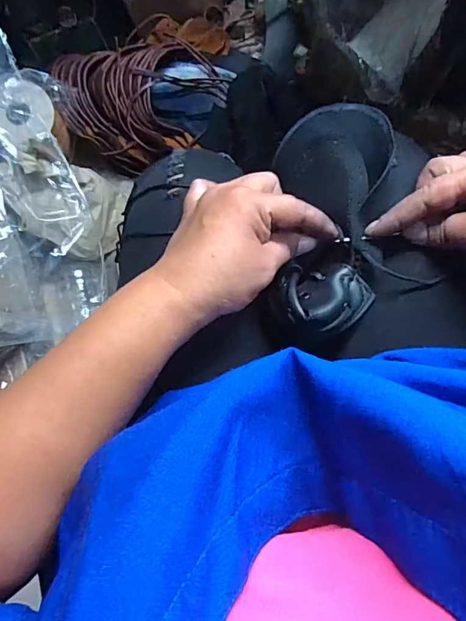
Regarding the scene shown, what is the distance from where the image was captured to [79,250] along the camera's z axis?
2.367 feet

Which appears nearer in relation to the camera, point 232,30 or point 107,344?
point 107,344

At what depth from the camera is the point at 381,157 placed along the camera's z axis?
30.5 cm

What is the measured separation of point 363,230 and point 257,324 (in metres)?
0.100

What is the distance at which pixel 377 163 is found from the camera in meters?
0.305

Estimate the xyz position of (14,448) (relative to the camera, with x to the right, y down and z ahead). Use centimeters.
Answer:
(-10.6, 6.7, 21.3)

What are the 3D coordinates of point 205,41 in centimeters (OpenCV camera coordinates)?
(-4.6, -46.0, 75.1)

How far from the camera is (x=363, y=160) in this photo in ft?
1.012

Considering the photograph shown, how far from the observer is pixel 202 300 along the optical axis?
260 mm

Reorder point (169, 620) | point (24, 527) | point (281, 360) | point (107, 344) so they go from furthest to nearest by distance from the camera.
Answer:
point (107, 344) → point (24, 527) → point (281, 360) → point (169, 620)

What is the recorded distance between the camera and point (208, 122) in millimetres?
755

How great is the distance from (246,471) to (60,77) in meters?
0.772

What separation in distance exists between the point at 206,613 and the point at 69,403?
0.130 m

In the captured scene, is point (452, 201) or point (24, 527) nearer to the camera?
point (24, 527)

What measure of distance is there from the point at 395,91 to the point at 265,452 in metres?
0.419

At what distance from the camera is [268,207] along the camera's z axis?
27.0 centimetres

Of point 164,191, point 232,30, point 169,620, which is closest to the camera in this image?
point 169,620

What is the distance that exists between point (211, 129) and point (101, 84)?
191mm

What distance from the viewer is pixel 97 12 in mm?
747

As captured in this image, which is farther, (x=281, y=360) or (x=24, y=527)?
(x=24, y=527)

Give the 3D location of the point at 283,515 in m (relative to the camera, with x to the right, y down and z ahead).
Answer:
(0.020, 0.081, 0.173)

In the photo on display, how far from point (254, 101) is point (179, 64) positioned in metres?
0.145

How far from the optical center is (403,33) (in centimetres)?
41.8
